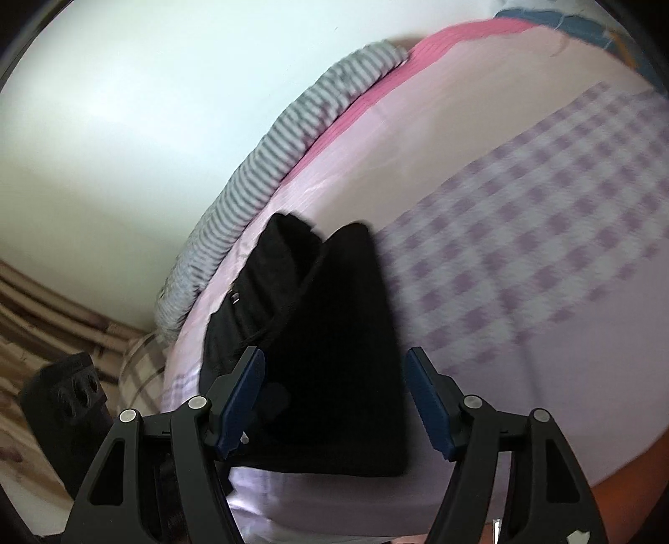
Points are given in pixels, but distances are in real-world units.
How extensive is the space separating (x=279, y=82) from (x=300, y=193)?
1.007 ft

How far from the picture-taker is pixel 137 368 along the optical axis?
742mm

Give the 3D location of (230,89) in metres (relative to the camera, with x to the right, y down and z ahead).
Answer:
(-0.224, -0.429, 0.414)

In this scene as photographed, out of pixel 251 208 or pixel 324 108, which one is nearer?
pixel 324 108

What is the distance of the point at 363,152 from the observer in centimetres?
28.5

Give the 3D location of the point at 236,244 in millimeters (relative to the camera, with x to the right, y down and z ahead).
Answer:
(-209, -88, 530)

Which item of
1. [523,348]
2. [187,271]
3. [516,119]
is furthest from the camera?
[187,271]

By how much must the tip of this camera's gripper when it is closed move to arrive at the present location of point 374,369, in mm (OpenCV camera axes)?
(25, 15, 23)

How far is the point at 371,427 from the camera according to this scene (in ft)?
0.44

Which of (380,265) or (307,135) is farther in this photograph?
(307,135)

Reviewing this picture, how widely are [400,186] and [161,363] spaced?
3.074 feet

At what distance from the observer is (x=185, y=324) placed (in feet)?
2.15

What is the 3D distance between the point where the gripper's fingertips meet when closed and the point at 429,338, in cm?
6.2

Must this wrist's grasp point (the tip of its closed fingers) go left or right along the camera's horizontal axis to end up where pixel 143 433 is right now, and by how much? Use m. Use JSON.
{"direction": "left", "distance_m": 0.062}

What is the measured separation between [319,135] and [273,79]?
0.20 meters

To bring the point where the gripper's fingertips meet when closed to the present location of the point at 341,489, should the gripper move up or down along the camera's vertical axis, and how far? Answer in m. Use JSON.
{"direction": "down", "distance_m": 0.109}

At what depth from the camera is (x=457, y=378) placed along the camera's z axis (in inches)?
4.97

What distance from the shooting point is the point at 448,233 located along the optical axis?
16.5 cm

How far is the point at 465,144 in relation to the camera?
17.6cm

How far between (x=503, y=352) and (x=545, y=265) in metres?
0.05

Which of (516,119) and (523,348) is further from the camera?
(516,119)

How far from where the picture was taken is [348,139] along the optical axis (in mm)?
333

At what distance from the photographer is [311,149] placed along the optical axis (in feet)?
1.39

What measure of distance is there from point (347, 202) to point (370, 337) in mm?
162

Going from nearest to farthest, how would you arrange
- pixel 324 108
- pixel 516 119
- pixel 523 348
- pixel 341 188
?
pixel 523 348 < pixel 516 119 < pixel 341 188 < pixel 324 108

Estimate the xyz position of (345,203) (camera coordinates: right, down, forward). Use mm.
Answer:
(14, -88, 272)

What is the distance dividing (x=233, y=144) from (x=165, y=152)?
0.612 feet
